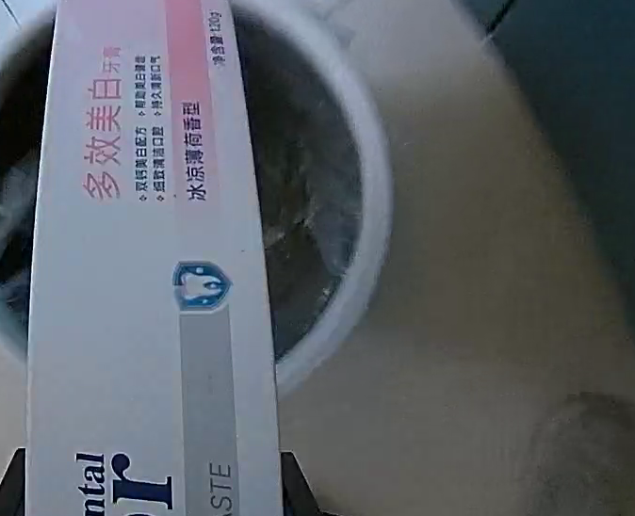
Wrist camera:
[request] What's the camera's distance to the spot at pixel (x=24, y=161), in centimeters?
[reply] 28.5 cm.
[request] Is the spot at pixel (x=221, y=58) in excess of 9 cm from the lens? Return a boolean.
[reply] True
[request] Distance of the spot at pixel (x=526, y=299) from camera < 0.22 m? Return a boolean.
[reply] False
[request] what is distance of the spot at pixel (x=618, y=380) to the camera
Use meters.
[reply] 0.478 m.
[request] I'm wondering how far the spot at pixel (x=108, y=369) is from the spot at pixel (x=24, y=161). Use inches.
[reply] 9.2 in.
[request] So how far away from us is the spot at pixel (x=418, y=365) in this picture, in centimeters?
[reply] 50.0 cm.
